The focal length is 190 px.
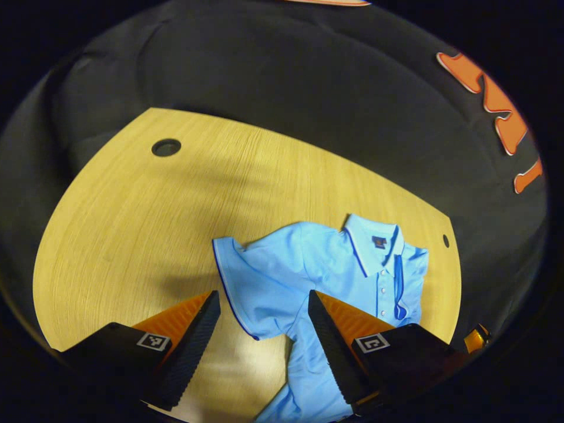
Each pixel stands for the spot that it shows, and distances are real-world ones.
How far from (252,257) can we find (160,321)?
16.5cm

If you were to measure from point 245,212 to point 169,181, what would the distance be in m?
0.134

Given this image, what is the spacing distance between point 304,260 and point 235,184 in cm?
17.1

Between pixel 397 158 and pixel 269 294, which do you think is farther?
pixel 397 158

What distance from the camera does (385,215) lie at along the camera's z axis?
15.22 inches

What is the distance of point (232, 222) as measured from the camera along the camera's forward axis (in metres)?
0.255

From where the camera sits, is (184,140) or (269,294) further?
(184,140)

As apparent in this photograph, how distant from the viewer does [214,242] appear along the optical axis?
0.749 ft

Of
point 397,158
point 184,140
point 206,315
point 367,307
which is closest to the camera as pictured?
point 206,315

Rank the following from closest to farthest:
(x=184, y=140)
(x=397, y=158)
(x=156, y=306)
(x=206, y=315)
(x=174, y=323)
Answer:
1. (x=174, y=323)
2. (x=206, y=315)
3. (x=156, y=306)
4. (x=184, y=140)
5. (x=397, y=158)

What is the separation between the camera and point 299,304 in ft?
0.736

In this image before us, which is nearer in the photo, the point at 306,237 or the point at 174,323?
the point at 174,323

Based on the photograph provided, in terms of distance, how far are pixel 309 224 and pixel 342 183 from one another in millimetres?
155

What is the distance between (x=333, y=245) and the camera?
28.1 centimetres

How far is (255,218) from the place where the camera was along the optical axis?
27.1cm

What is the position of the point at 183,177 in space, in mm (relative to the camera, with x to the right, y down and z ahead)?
(-154, -62, 263)

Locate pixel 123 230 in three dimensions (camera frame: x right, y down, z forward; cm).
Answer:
(-21.4, 2.7, 18.8)

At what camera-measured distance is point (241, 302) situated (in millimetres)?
201

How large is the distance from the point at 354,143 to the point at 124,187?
1.472ft

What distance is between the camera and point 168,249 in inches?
8.00

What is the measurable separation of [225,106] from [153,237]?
32.1 centimetres

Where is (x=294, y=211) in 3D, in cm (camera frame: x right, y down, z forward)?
(2.1, -0.1, 30.3)

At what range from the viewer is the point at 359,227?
0.318 metres
